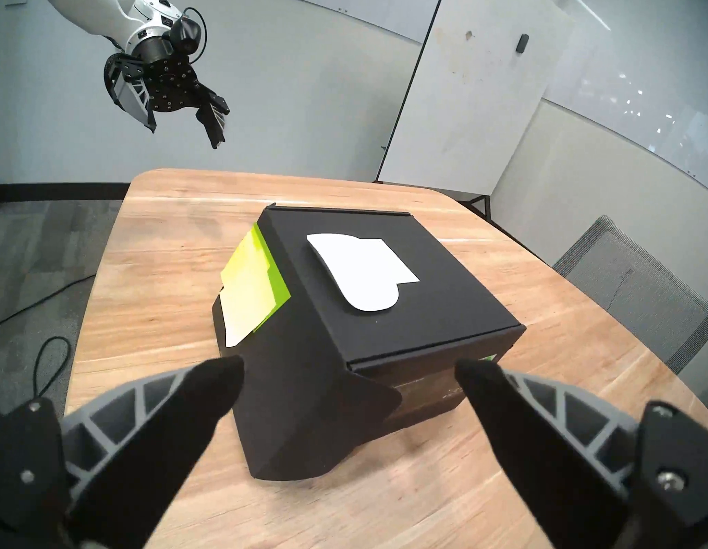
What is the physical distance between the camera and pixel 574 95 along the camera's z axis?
2.248 meters

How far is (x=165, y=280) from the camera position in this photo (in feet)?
1.441

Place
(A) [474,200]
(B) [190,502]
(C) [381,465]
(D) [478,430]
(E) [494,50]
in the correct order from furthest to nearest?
1. (A) [474,200]
2. (E) [494,50]
3. (D) [478,430]
4. (C) [381,465]
5. (B) [190,502]

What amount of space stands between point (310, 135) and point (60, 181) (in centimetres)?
148.9

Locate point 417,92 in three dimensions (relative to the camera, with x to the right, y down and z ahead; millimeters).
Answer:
(386, -1098, 1933)

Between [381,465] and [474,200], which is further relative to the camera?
[474,200]

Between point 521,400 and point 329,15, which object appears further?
point 329,15

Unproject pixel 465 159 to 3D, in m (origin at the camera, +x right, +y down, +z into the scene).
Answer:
(0.850, -0.870, 2.465)

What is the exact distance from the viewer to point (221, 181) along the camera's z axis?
0.718 m

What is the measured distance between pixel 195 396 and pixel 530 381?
0.287ft

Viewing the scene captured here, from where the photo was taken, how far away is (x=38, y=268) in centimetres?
125.4

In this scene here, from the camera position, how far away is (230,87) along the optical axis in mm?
1695

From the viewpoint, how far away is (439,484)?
33.0 cm

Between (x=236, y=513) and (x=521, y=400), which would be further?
(x=236, y=513)

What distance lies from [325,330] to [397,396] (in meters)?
0.072

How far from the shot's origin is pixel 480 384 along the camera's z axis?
0.309 feet

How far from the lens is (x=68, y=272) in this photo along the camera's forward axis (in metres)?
1.299

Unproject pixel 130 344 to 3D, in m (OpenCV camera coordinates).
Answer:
(-0.250, 0.078, 0.346)

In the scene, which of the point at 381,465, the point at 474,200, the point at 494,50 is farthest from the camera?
the point at 474,200

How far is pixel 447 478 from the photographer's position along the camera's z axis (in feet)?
1.103

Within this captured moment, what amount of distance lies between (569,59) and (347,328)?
10.103 feet

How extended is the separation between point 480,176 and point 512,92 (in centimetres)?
66.9

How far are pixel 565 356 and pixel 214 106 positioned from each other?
0.707m
